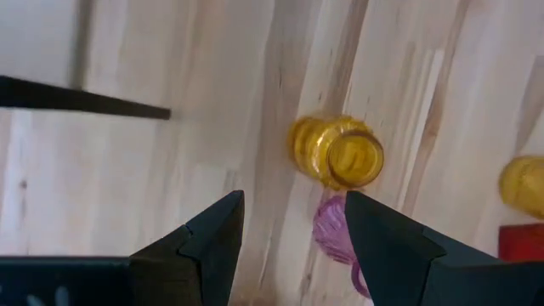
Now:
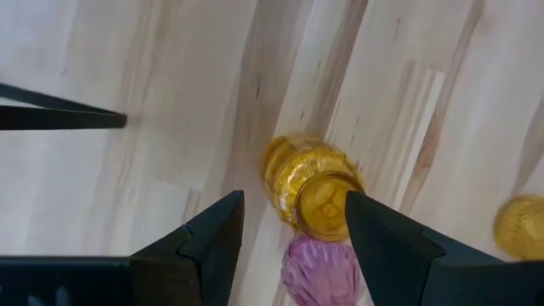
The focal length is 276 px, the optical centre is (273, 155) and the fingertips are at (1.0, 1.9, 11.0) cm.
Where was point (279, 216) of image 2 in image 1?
[311, 176]
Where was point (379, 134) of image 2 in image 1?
[389, 109]
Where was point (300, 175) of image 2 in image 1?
[327, 138]
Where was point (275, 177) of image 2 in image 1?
[306, 144]
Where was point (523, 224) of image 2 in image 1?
[524, 180]
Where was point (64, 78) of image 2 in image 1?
[118, 81]
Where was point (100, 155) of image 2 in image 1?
[151, 144]
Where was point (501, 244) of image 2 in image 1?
[505, 199]
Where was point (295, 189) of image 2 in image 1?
[324, 149]
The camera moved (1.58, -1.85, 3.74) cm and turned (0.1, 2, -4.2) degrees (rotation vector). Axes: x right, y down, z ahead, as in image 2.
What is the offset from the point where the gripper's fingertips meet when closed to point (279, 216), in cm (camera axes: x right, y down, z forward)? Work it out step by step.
Same point in image 1: (311, 176)
Lens distortion: small
Corrected for the turn = (311, 176) rotated by (-0.1, -2, 4.2) degrees = (300, 179)
Shift in y = 179 - 216 = -37 px
Pixels from centre = 179 - 155 = 24 px
Depth = (focal length * move down - pixels from centre * move ahead) / shift = (276 * (-1.85) - 24 * 3.74) / (-37) = (-510.6 - 89.76) / (-37) = -600.36 / (-37) = 16.2 cm
Right of the camera = (x - centre x) * depth / focal length = (279 - 273) * 16.2 / 276 = 0.4 cm
Down from the camera = (y - centre y) * depth / focal length = (216 - 155) * 16.2 / 276 = 3.6 cm
From the fingertips = (right, down, depth) - fingertips = (0.4, 3.6, 16.2) - (1.0, 1.9, 11.0) = (-0.6, 1.7, 5.2) cm
Between the fingers? no
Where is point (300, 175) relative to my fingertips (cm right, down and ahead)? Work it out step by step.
Same point in image 1: (327, 138)
Lens distortion: small
Corrected for the turn = (327, 138) rotated by (-0.1, -2, 4.2) degrees = (318, 142)
Shift in y = 142 - 175 = -33 px
Pixels from centre = 142 - 155 = -13 px
Depth = (focal length * move down - pixels from centre * move ahead) / shift = (276 * (-1.85) - (-13) * 3.74) / (-33) = (-510.6 - (-48.62)) / (-33) = -461.98 / (-33) = 14.0 cm
Right of the camera = (x - centre x) * depth / focal length = (300 - 273) * 14.0 / 276 = 1.4 cm
Down from the camera = (y - centre y) * depth / focal length = (175 - 155) * 14.0 / 276 = 1.0 cm
From the fingertips = (right, down, depth) - fingertips = (1.4, 1.0, 14.0) - (1.0, 1.9, 11.0) = (0.4, -0.9, 3.0) cm
Between the fingers? no
